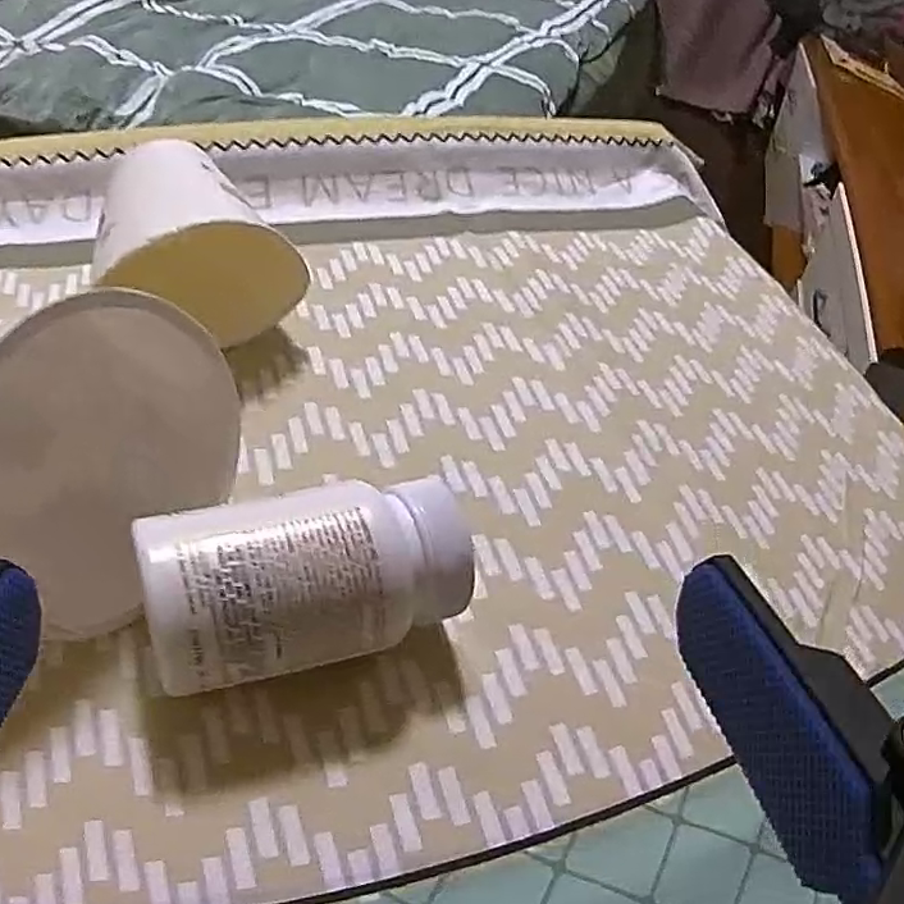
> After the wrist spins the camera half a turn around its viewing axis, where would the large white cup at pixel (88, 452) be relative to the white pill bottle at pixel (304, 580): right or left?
right
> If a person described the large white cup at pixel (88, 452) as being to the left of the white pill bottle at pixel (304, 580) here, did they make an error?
no
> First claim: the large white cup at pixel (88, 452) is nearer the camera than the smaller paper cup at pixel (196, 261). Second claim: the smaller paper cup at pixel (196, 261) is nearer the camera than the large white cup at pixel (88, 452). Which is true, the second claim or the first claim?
the first claim
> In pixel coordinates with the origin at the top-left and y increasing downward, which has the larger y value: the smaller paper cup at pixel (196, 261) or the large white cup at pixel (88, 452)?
the large white cup
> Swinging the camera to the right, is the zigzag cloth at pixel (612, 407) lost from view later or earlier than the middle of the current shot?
later
